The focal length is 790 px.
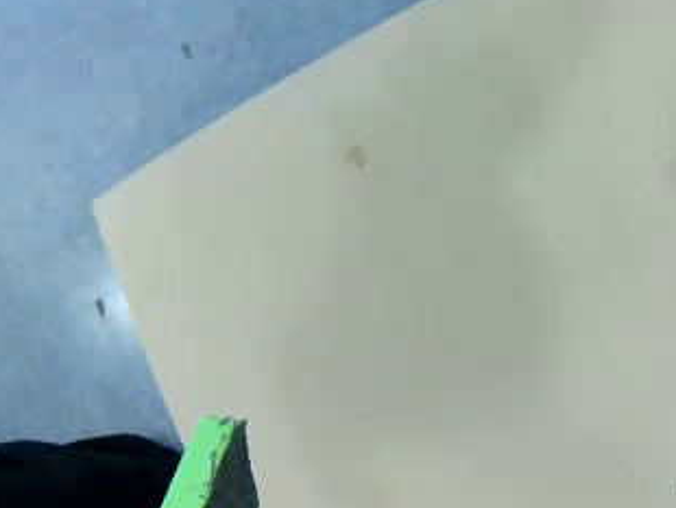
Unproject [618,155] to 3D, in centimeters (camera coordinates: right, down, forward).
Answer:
(22.9, -8.0, 61.8)

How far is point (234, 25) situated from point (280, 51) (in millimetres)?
144

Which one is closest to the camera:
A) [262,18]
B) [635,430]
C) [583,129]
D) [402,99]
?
[635,430]

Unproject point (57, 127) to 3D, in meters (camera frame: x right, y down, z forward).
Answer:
(-0.707, -0.303, 1.884)

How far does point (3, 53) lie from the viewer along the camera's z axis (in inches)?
78.23

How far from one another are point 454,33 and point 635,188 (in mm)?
212

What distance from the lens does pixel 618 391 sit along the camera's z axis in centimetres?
59.1

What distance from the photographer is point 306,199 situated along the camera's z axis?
2.284 feet

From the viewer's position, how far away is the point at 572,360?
1.986 ft

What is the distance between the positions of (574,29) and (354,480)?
43.0 cm

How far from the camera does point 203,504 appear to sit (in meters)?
0.123

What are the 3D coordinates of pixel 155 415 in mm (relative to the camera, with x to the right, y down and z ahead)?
(-407, 353, 1698)

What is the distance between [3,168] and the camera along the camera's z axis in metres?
1.922

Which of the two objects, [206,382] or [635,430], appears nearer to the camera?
[635,430]

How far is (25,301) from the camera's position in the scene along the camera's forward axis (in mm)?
1842

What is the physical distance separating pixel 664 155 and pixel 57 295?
1.539m

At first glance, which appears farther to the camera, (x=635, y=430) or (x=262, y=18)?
(x=262, y=18)

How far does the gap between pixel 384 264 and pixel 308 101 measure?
0.168m

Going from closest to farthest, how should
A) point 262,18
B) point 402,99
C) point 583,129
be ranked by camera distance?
point 583,129
point 402,99
point 262,18

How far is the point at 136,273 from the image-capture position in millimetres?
738

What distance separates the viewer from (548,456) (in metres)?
0.600

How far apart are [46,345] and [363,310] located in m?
1.362

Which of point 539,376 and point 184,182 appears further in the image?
point 184,182
